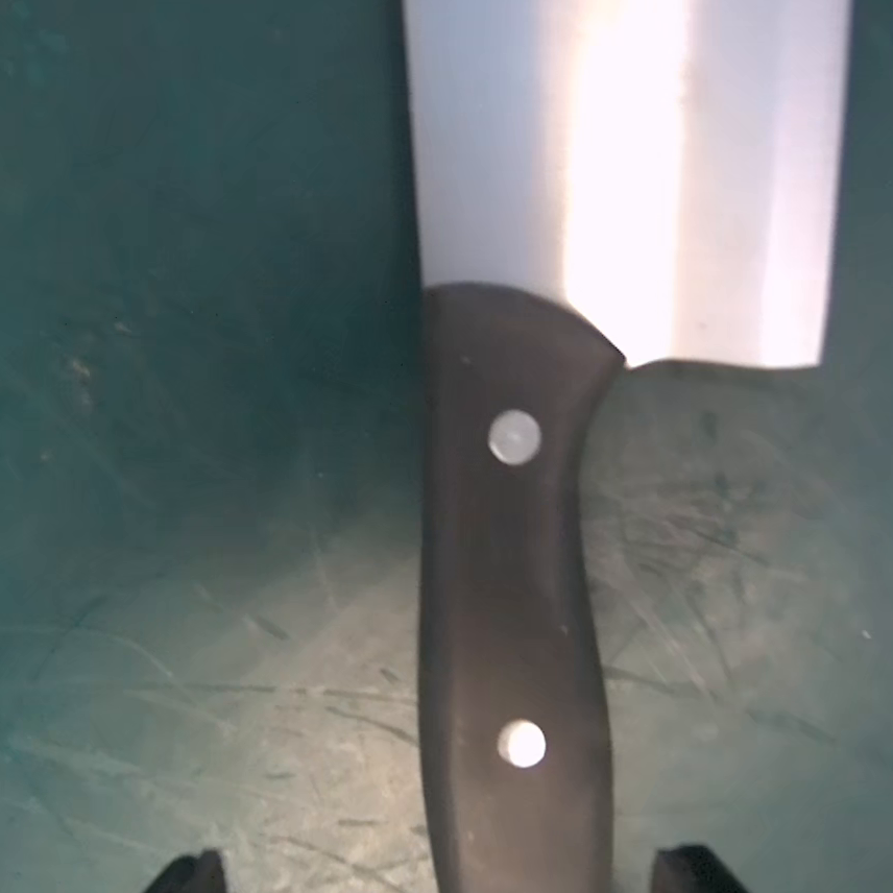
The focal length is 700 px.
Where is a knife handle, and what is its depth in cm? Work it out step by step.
Position in the image: (524, 366)
Edge pixels: (419, 680), (601, 677)
Size in the image = √((601 − 419)² + (680 − 677)²) = 182 px
True size ≈ 2.9 cm
Depth = focal length × true size ÷ size in the image = 700 × 2.9 ÷ 182 = 11.2 cm
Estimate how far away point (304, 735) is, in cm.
13.7
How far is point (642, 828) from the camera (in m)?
0.14
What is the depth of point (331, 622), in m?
0.13
